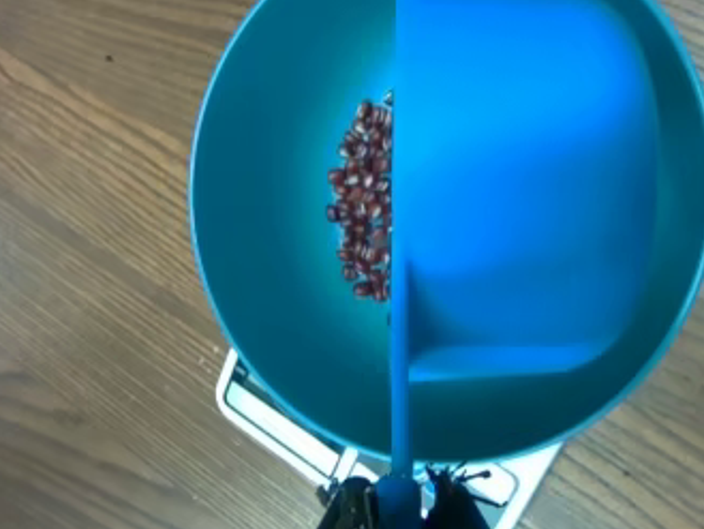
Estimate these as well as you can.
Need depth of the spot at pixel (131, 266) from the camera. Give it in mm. 388 mm
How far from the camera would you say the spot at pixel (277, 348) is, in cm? 24.7 cm
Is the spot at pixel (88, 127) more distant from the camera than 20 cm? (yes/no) yes
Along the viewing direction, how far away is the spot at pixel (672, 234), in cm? 19.7 cm
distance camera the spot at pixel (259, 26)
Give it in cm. 23.5 cm
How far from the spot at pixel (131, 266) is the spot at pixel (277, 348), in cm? 17.1 cm
